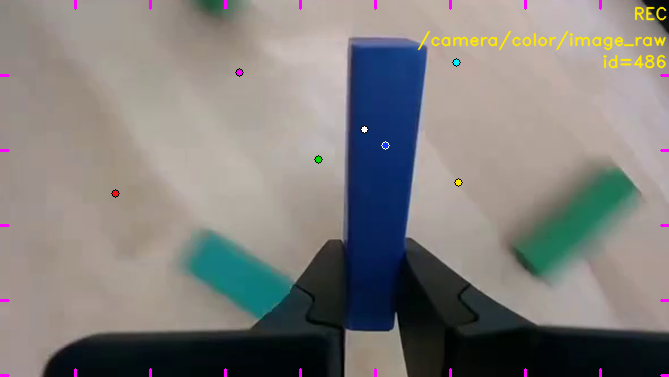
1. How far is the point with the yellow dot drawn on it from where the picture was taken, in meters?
0.215
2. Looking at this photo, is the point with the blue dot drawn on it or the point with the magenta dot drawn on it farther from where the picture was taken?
point with the magenta dot drawn on it
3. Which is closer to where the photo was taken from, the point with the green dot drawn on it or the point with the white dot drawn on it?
point with the white dot drawn on it
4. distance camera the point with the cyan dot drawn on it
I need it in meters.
0.218
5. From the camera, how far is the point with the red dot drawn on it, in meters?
0.216
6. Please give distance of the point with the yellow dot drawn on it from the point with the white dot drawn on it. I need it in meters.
0.152
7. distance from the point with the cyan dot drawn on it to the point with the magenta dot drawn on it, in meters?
0.129
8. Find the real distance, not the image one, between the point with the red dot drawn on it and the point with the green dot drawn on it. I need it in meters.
0.121
